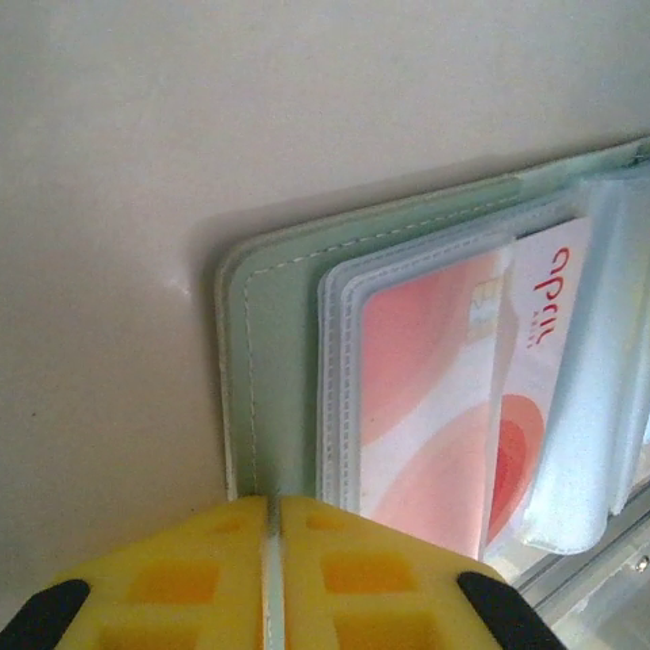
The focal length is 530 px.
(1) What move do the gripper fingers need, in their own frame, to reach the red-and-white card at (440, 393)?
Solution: Move 2.9 centimetres to the right, 2.0 centimetres up and 1.0 centimetres forward.
